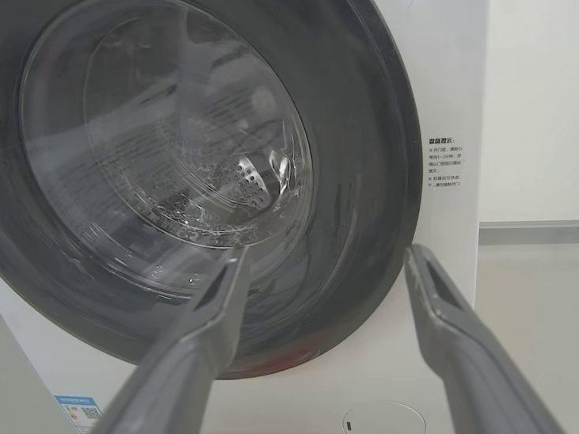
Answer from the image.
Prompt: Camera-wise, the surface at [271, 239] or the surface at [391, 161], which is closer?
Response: the surface at [391, 161]

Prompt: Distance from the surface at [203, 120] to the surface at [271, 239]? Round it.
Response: 14 cm

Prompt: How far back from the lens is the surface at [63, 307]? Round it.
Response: 48 cm

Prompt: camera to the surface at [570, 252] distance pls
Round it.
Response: 100 cm

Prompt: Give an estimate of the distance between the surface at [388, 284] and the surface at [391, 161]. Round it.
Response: 13 cm

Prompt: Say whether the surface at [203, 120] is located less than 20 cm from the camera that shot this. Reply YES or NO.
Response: NO

